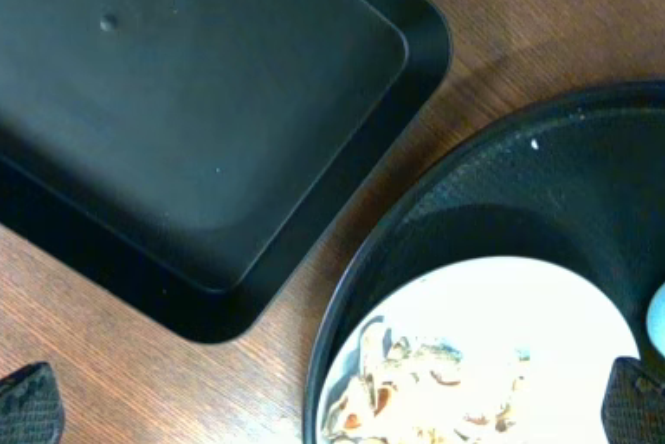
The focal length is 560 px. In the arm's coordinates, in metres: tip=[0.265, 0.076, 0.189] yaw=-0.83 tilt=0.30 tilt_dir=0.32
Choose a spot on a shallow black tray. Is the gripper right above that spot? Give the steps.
Shallow black tray: pixel (96, 70)
Where the gripper would land: (289, 186)
Offset right in the image: about -0.092 m
Offset up in the image: about 0.058 m
Image right, in the arm's axes = (cos(yaw), sin(yaw)) = (cos(-0.83), sin(-0.83)) = (0.675, -0.738)
Image up, in the arm's axes = (-sin(yaw), cos(yaw)) = (0.738, 0.675)
Move = offset right * image right + offset up * image up = -0.092 * (0.675, -0.738) + 0.058 * (0.738, 0.675) = (-0.019, 0.107) m
Target = tip + move = (0.265, 0.076) + (-0.019, 0.107) = (0.246, 0.183) m
Distance to move = sqrt((-0.019)^2 + 0.107^2) = 0.109 m
Lined up (within 0.02 m)? 0.109 >= 0.02, so no
